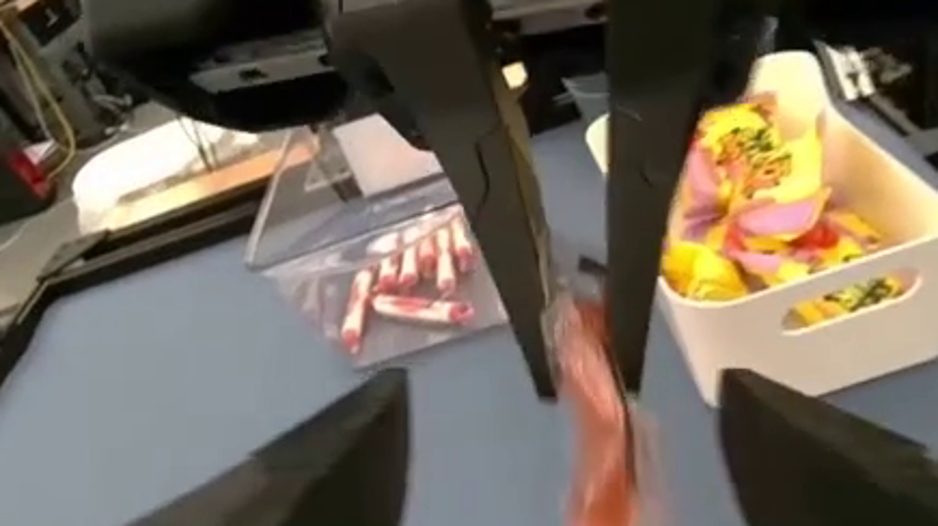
| the white bin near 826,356 distance (gripper tips) | 23.3 centimetres |
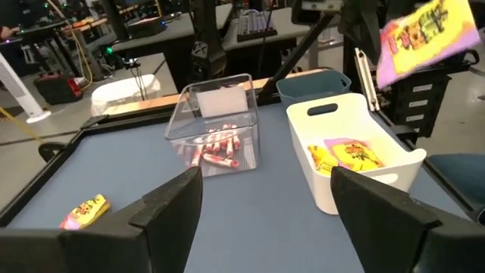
| the white bin near 349,122 distance (gripper tips) | 38.7 centimetres |
